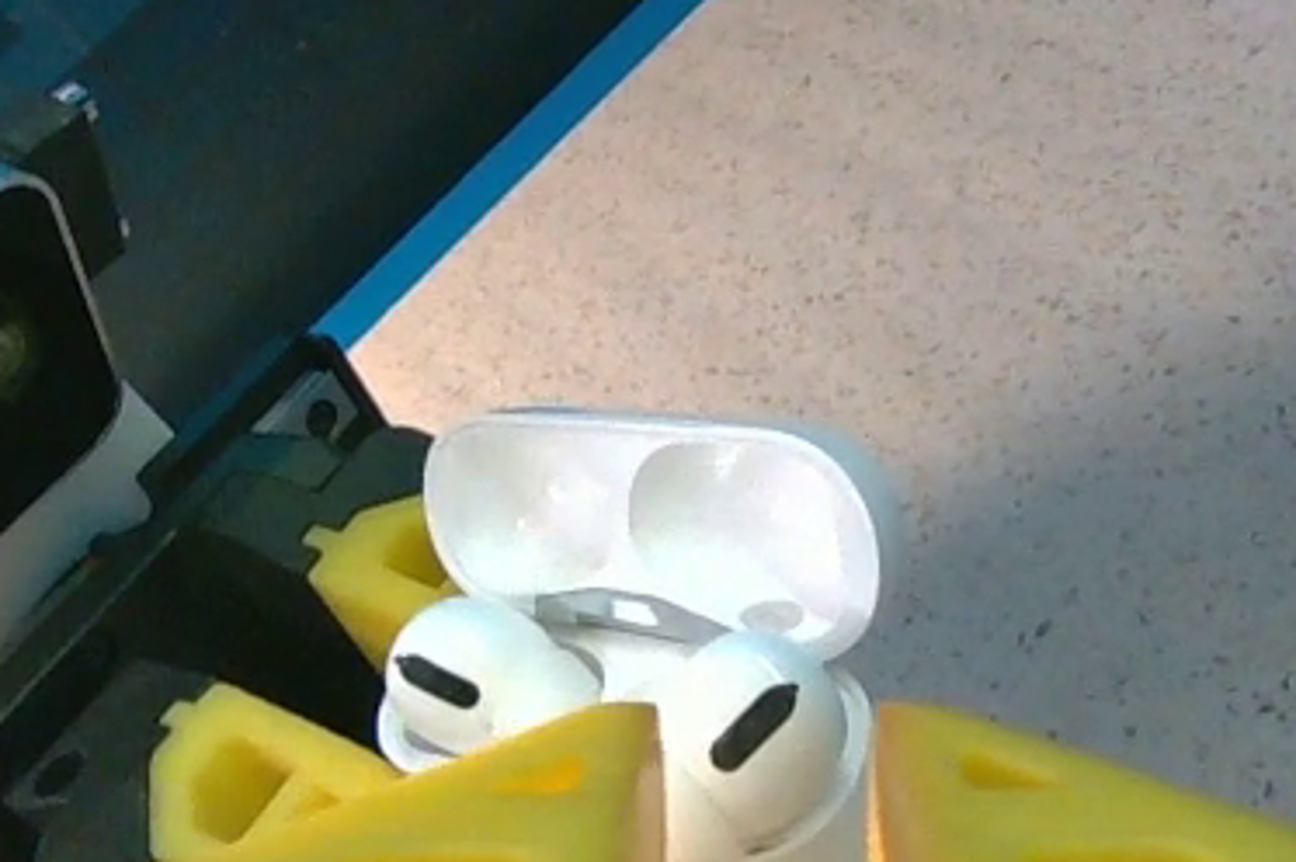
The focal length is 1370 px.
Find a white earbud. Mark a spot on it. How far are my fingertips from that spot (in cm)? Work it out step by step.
Where the fingertips would meet: at (765, 773), depth ~ 9.3 cm
White earbud: at (474, 672), depth ~ 13.3 cm
Ahead = object depth - fingertip depth = 13.3 - 9.3 = 4.0 cm
Right of the fingertips ~ -2.8 cm
Down from the fingertips ~ 0.5 cm
Straight-line distance = sqrt(ahead**2 + right**2 + down**2) = sqrt(4.0**2 + (-2.8)**2 + 0.5**2) = 4.9 cm
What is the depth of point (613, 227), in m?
0.602
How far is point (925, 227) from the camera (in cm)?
49.1
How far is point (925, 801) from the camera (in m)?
0.074
